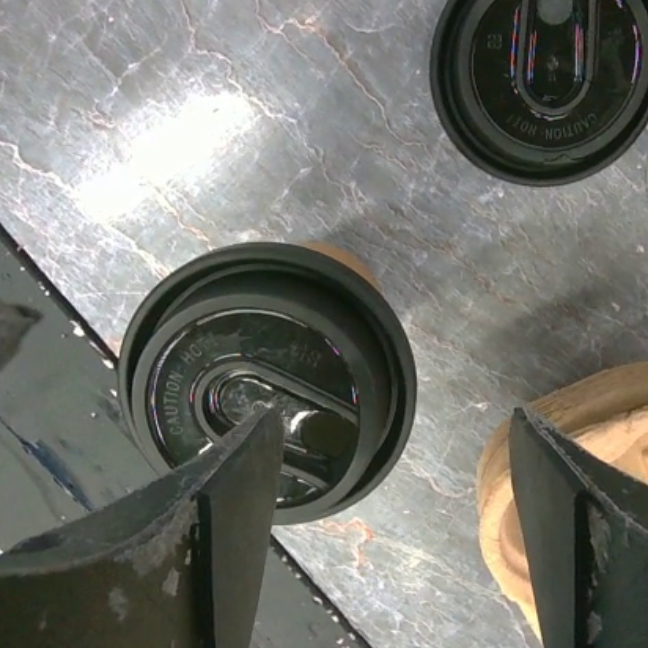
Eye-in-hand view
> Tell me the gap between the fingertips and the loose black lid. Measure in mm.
151 millimetres
